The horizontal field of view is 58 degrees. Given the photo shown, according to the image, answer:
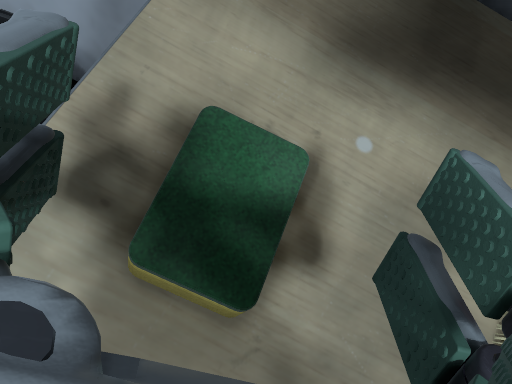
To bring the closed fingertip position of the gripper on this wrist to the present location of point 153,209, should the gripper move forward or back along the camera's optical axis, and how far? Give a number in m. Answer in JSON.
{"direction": "forward", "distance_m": 0.090}

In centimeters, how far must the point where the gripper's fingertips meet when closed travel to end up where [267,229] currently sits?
10.5

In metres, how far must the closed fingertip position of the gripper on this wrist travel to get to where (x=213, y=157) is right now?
0.111

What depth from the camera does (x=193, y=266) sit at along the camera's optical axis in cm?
21.5

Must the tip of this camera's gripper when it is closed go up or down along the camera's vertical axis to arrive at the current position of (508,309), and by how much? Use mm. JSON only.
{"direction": "down", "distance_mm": 30}

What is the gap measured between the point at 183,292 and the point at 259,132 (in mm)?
92

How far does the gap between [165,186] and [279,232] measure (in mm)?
61

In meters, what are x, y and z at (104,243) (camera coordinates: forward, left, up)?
(0.239, 0.078, -0.027)

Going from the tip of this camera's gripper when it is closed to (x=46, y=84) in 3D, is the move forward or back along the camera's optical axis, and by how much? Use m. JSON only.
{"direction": "back", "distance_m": 0.027}

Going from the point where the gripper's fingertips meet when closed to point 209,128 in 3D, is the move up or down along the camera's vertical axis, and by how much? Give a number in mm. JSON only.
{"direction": "up", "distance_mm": 29}

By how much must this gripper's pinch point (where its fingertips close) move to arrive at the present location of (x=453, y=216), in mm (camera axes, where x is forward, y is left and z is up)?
(-9, -53, -10)

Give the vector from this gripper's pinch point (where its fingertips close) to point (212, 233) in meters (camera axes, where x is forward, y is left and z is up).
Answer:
(0.094, 0.019, -0.024)

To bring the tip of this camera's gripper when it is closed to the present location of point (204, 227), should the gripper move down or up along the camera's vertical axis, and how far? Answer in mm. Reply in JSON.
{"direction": "down", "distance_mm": 21}

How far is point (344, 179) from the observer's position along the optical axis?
292 mm

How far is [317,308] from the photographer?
10.10 inches

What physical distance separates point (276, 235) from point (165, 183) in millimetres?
60

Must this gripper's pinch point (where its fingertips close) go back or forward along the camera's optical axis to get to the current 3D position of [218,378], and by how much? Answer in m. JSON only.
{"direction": "back", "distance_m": 0.084}

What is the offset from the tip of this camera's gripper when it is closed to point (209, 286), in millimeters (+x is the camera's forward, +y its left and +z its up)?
(84, 19, -47)

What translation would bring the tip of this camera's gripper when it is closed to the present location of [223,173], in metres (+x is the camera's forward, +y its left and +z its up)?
(0.107, 0.014, 0.005)

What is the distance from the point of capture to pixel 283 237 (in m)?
0.267
